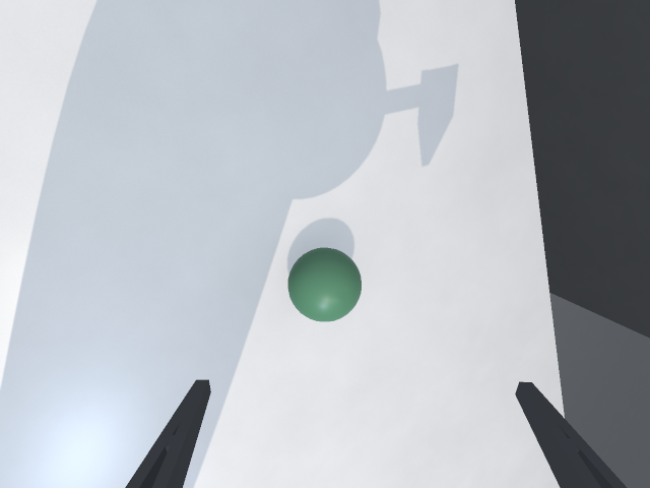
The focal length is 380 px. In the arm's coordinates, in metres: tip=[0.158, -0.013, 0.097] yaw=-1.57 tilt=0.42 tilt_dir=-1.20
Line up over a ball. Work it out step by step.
Ball: at (324, 285)
Going straight down, the gripper lands at: (277, 274)
Error right in the picture ≈ 0.014 m
Error up in the picture ≈ 0.007 m (as if seen from straight overhead; perspective puts the point's pixel below the landing spot)
Picture right, in the arm's axes = (cos(yaw), sin(yaw)) = (cos(-1.57), sin(-1.57)) = (0.001, -1.000)
Picture up, in the arm's axes = (-sin(yaw), cos(yaw)) = (1.000, 0.001)
Move = error right · picture right + error up · picture up = 0.014 · (0.001, -1.000) + 0.007 · (1.000, 0.001) = (0.007, -0.014) m
Goal = tip + move = (0.158, -0.013) + (0.007, -0.014) = (0.165, -0.027) m
Distance to move = √(0.007² + (-0.014)²) = 0.016 m
Lined up before the move (within 0.02 m)? 0.016 < 0.02, so yes
